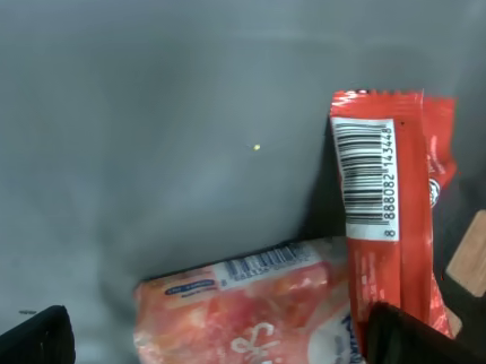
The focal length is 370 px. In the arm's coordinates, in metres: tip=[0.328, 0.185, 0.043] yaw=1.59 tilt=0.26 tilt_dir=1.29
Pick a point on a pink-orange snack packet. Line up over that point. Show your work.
Pink-orange snack packet: at (246, 320)
Spot straight below the gripper: (212, 295)
Offset right in the image ≈ 0.009 m
Offset up in the image ≈ -0.006 m
Image right, in the arm's axes = (cos(yaw), sin(yaw)) = (cos(1.59), sin(1.59)) = (-0.019, 1.000)
Image up, in the arm's axes = (-sin(yaw), cos(yaw)) = (-1.000, -0.019)
Move = offset right · image right + offset up · image up = 0.009 · (-0.019, 1.000) + (-0.006) · (-1.000, -0.019) = (0.006, 0.009) m
Target = tip + move = (0.328, 0.185) + (0.006, 0.009) = (0.334, 0.194) m
Length of the move = √(0.006² + 0.009²) = 0.011 m
Lined up before moving (within 0.02 m)? 0.011 < 0.02, so yes
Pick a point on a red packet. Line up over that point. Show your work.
Red packet: at (393, 233)
Spot straight below the gripper: (212, 295)
Offset right in the image ≈ 0.044 m
Offset up in the image ≈ 0.022 m
Image right, in the arm's axes = (cos(yaw), sin(yaw)) = (cos(1.59), sin(1.59)) = (-0.019, 1.000)
Image up, in the arm's axes = (-sin(yaw), cos(yaw)) = (-1.000, -0.019)
Move = offset right · image right + offset up · image up = 0.044 · (-0.019, 1.000) + 0.022 · (-1.000, -0.019) = (-0.023, 0.044) m
Target = tip + move = (0.328, 0.185) + (-0.023, 0.044) = (0.305, 0.229) m
Length of the move = √((-0.023)² + 0.044²) = 0.050 m
Lined up before moving (within 0.02 m)? 0.050 ≥ 0.02, so no
